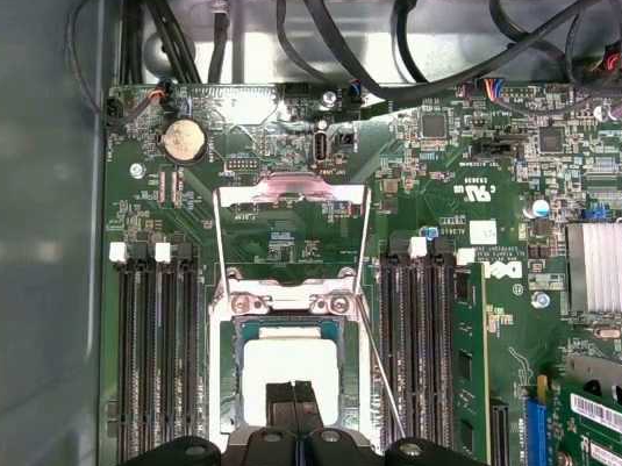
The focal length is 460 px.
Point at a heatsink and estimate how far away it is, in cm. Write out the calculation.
Pixel: (601, 249)
Edge pixels: (603, 223), (603, 313)
Apparent size = 313 − 223 = 90 px
Physical size ≈ 4.1 cm
Distance from the camera = focal length × physical size / apparent size = 460 × 4.1 / 90 = 21.0 cm
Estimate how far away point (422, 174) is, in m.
0.226
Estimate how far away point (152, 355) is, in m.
0.215
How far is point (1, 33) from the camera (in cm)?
14.6
